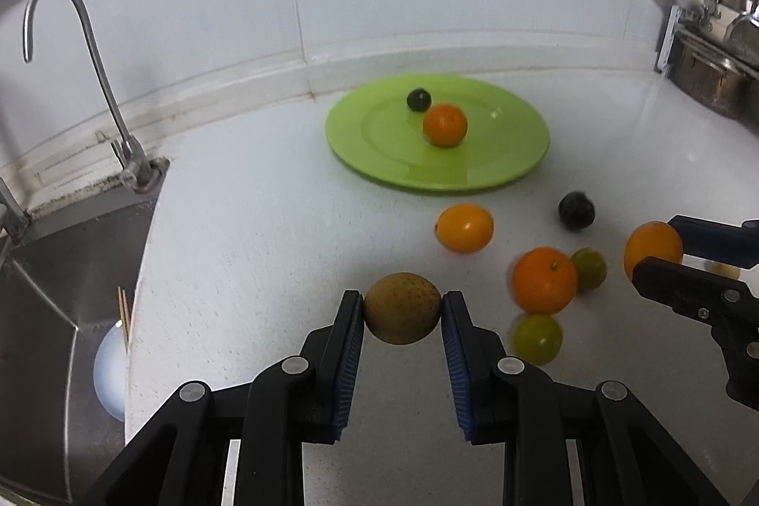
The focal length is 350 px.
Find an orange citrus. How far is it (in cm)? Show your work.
Pixel: (464, 228)
Opposite edges: (434, 228), (494, 228)
Apparent span = 494 − 434 = 60 px
Actual span ≈ 3.9 cm
Depth = focal length × actual span / apparent span = 350 × 3.9 / 60 = 22.8 cm
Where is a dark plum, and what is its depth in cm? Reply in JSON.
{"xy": [576, 211], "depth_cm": 23.1}
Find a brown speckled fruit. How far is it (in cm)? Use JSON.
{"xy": [402, 308], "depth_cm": 10.6}
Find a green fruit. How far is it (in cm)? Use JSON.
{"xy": [588, 269], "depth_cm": 19.2}
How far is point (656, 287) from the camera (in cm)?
10.9
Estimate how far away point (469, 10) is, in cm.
41.1
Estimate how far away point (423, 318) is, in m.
0.107
